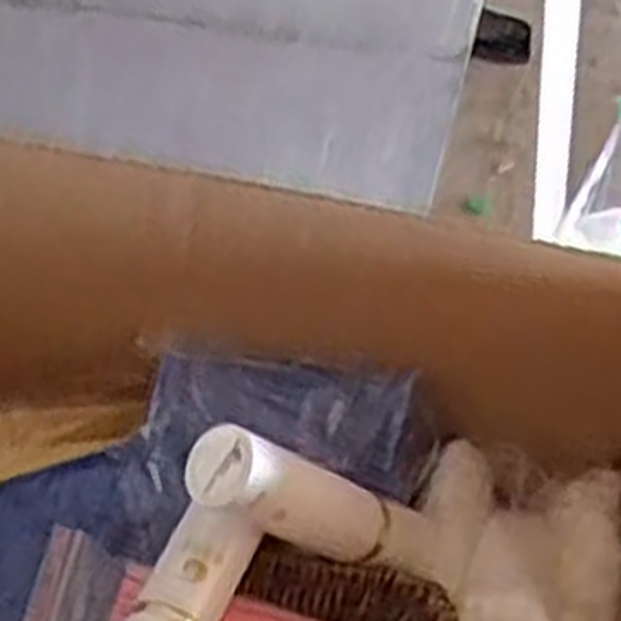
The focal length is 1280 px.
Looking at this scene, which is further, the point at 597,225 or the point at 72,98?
the point at 597,225

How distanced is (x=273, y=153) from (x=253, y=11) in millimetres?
116

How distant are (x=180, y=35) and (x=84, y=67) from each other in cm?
7.4

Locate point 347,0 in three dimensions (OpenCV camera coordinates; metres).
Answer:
(0.021, -0.184, 0.795)

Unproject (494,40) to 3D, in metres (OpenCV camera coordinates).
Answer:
(0.265, -0.390, 1.951)

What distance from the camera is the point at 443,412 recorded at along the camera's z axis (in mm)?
746

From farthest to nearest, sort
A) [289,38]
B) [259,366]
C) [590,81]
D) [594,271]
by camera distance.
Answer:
[590,81] > [289,38] > [259,366] > [594,271]

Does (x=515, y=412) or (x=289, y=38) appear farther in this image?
(x=289, y=38)

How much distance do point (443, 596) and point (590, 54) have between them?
5.894 ft

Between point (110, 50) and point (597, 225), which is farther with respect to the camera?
point (597, 225)

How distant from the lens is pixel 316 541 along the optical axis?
646 millimetres

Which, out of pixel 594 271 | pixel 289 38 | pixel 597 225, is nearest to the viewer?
pixel 594 271

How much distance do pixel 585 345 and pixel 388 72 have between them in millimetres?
247

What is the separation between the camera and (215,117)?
2.874 ft

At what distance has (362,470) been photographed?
72.1 cm

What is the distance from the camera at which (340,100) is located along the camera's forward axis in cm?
85.7

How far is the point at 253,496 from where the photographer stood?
1.939ft

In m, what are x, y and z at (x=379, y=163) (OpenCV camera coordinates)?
(0.047, -0.099, 0.900)

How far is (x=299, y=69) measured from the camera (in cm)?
84.0

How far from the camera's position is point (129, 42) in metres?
0.84

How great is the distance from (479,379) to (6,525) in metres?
0.27

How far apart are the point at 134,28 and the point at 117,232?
19.3 centimetres

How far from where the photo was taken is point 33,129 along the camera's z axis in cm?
89.3
